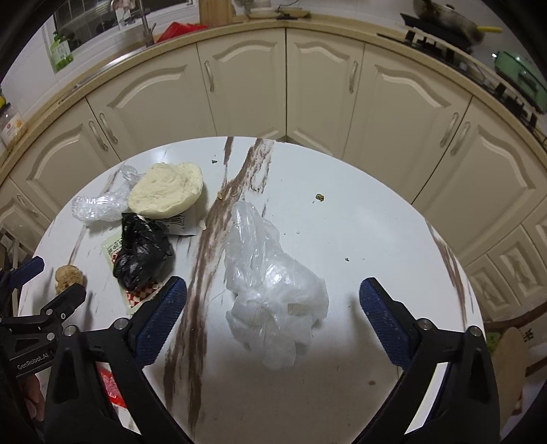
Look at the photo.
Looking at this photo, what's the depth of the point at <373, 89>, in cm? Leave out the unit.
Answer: 59.4
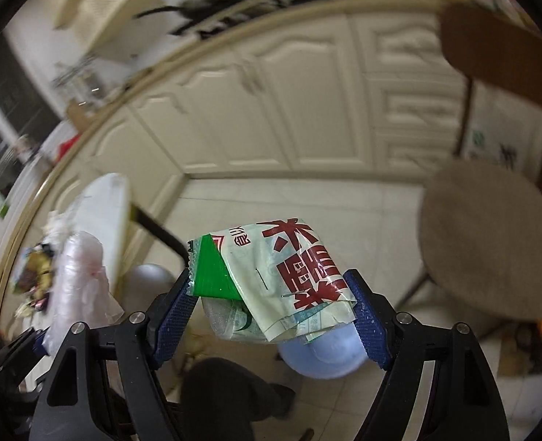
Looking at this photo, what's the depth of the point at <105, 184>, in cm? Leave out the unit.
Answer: 34.2
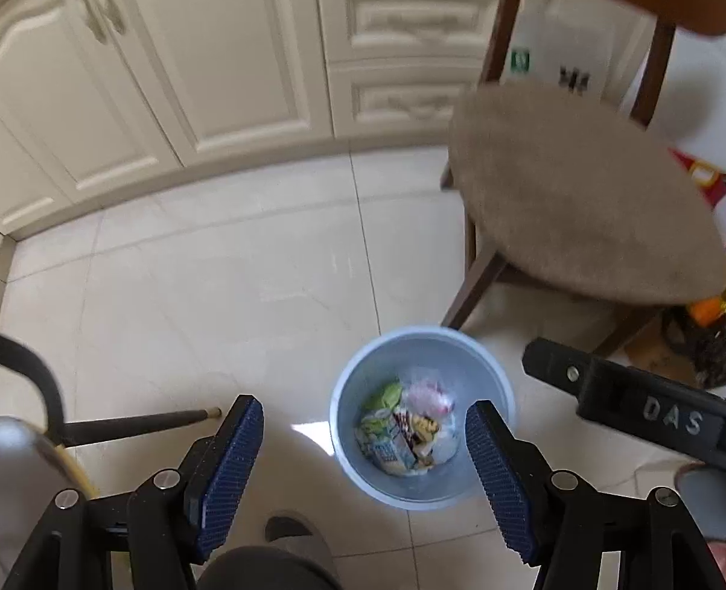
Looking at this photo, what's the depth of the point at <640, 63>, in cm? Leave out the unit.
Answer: 69.8
